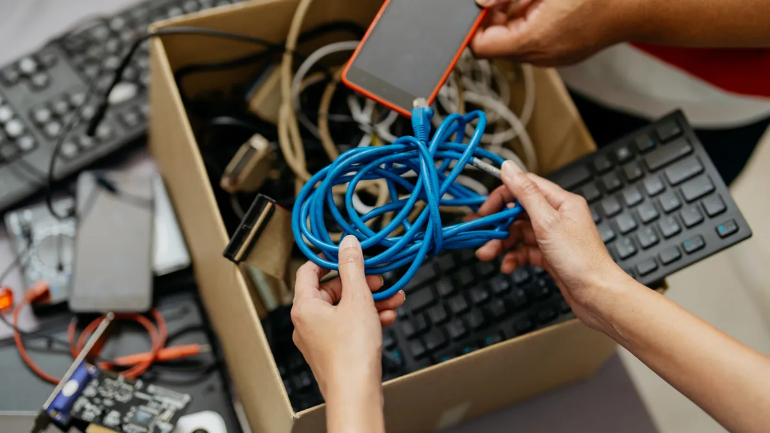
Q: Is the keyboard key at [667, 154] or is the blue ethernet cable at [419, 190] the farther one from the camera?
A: the keyboard key
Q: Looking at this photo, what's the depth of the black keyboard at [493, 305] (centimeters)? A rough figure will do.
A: roughly 67 cm
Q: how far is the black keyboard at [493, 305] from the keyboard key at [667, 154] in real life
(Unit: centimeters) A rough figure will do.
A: roughly 18 cm
